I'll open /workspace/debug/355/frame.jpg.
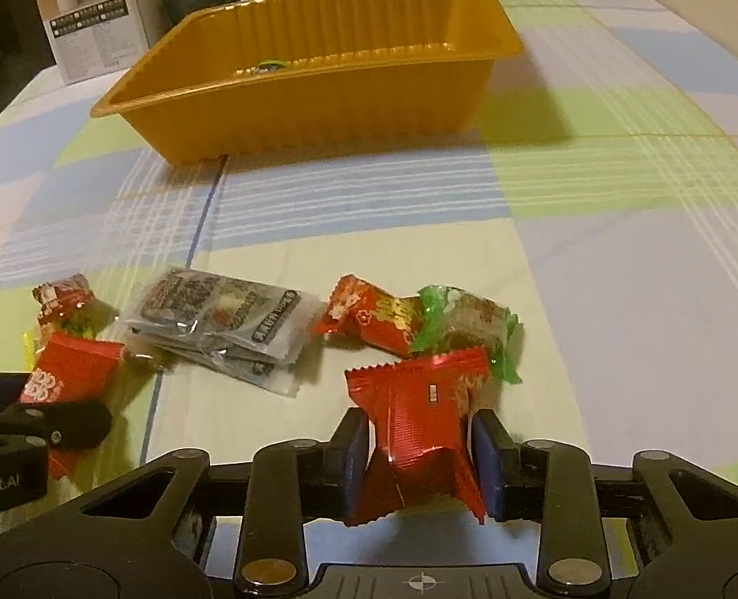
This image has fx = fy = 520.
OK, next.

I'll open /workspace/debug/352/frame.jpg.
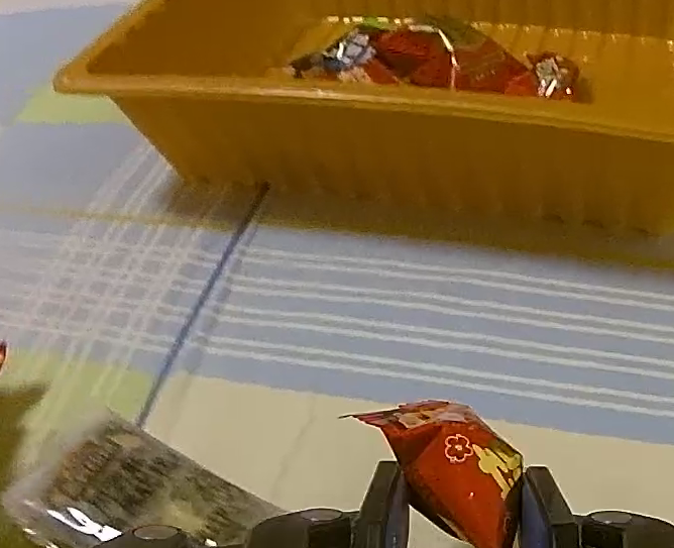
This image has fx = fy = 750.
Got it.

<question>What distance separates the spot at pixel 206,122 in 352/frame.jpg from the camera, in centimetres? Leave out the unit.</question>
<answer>28.1</answer>
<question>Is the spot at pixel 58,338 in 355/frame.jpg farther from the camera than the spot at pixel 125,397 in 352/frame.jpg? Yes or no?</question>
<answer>no</answer>
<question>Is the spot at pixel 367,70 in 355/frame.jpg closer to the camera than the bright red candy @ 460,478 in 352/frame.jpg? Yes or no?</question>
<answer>no</answer>
